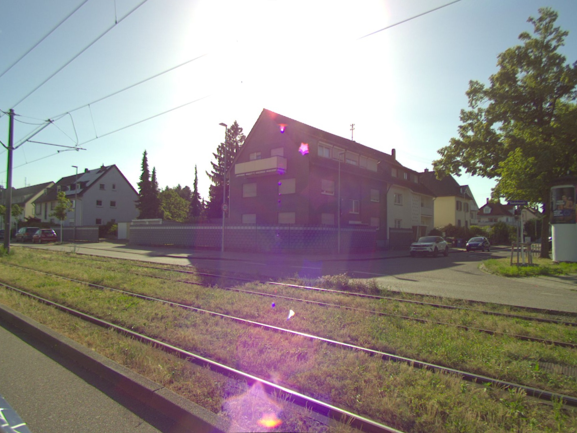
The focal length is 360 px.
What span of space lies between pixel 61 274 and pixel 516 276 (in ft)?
54.4

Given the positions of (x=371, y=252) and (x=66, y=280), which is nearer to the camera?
(x=66, y=280)

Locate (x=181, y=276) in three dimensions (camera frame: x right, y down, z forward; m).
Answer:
(-3.59, 1.93, 11.88)

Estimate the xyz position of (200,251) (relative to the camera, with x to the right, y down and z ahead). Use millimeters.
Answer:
(-6519, 2530, 26490)

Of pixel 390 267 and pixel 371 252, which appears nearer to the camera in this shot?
pixel 390 267

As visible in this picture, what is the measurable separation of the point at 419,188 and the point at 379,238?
11.4m

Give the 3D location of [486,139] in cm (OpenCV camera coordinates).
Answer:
(1245, -472, 2315)

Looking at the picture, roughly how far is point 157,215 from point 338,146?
3423cm

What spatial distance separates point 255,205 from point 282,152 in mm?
5199

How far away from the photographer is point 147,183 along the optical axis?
54757 mm

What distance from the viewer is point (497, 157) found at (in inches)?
878

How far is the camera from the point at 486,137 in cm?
2312

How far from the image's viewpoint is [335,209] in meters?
30.8

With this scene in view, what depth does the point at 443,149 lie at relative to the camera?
24107mm

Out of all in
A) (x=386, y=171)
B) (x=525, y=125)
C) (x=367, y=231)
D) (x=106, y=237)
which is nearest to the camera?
(x=525, y=125)

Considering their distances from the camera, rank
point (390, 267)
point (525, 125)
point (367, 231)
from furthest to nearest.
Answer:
point (367, 231) → point (525, 125) → point (390, 267)

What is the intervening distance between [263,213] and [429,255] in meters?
13.6

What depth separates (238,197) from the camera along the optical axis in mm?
33752

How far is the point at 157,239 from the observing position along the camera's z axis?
3064 centimetres

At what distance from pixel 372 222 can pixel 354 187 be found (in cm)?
457

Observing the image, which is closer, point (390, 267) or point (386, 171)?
point (390, 267)

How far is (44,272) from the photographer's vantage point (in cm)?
1198

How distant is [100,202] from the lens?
184 feet
